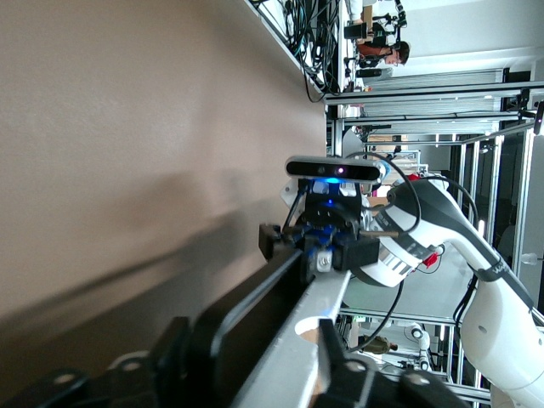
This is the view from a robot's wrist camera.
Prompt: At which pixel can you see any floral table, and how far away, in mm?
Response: I can't see the floral table here.

